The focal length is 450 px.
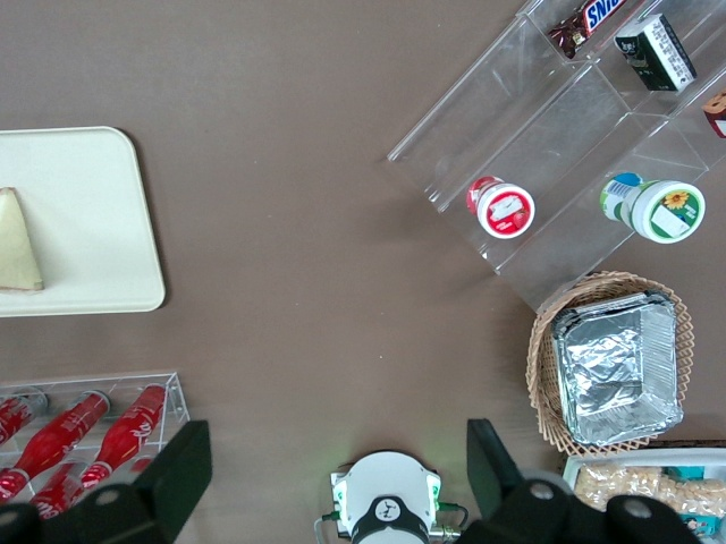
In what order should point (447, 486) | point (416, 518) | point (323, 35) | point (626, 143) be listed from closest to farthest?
point (323, 35) → point (626, 143) → point (416, 518) → point (447, 486)

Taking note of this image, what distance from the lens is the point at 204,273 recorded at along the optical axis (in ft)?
2.10

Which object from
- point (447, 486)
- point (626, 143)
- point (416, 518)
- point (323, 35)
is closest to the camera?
point (323, 35)

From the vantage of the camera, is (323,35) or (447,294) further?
(447,294)

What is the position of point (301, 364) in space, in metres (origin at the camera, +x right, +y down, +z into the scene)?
(-0.106, 0.148, 0.693)

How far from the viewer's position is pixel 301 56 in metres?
0.55

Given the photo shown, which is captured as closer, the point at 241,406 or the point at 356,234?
the point at 356,234

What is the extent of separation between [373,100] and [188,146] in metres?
0.24

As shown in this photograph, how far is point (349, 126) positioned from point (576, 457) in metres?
0.59

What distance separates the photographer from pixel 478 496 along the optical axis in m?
0.13

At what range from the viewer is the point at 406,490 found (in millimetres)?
717

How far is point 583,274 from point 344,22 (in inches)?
16.70

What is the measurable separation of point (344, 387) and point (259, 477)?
0.766 ft

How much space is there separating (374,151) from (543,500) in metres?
0.53

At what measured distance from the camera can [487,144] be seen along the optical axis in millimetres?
583

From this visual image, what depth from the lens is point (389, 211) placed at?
0.61 metres

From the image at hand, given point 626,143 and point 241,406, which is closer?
point 626,143

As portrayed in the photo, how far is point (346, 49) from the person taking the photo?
547 mm

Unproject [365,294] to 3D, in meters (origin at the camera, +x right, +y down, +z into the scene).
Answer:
(-0.006, 0.037, 0.651)

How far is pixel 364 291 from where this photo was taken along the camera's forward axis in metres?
0.65

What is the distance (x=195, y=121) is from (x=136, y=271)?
228 mm

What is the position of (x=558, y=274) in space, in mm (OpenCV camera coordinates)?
(248, 8, 592)

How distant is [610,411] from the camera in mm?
618
